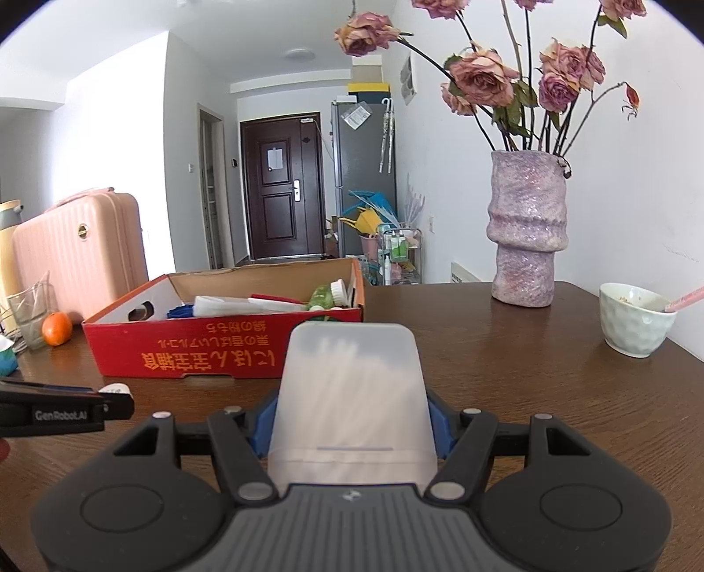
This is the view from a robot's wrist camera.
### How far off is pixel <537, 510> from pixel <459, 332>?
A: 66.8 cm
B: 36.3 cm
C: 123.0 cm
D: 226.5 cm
B: 36.3 cm

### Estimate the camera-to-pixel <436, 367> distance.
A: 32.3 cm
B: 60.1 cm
A: 32.3 cm

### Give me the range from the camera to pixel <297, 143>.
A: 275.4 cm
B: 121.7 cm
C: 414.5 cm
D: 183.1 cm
C: 414.5 cm

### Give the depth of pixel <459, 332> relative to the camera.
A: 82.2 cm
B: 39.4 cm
B: 39.4 cm

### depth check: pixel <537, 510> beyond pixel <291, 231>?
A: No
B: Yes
A: No

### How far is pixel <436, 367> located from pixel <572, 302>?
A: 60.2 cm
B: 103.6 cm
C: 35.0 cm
C: 35.0 cm

